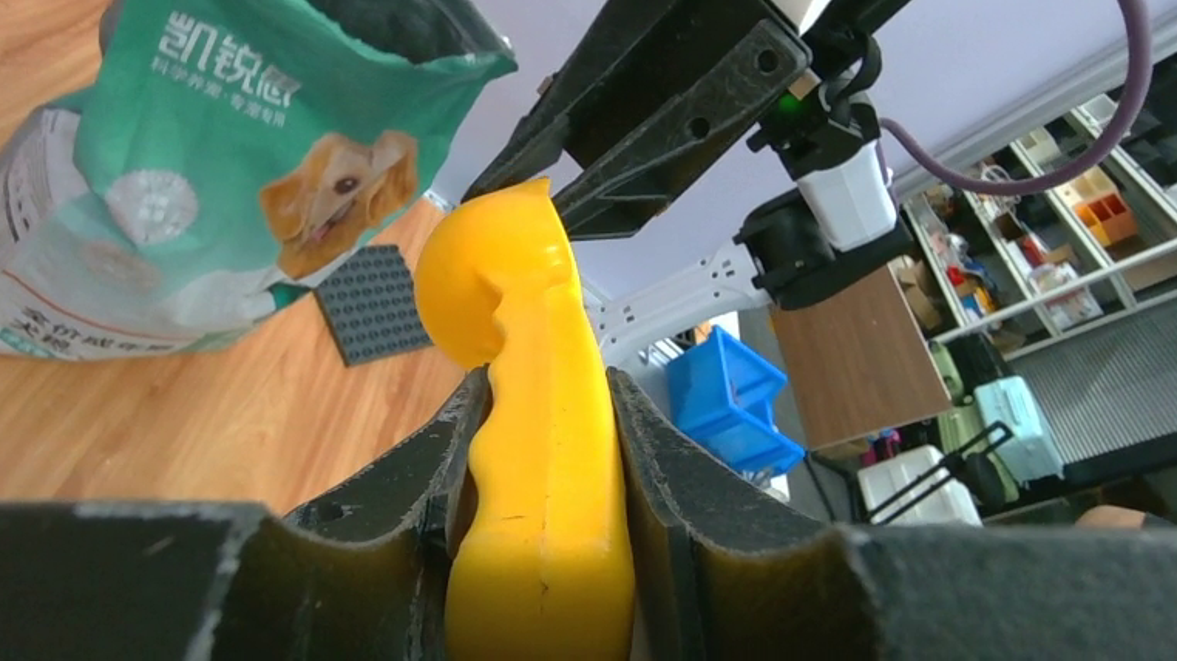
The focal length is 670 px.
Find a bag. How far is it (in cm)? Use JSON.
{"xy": [195, 183], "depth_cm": 33.6}
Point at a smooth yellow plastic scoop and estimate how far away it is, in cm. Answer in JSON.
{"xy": [541, 583], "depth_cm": 8.3}
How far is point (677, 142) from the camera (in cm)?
24.1
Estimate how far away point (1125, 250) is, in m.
3.99
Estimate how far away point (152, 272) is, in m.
0.36
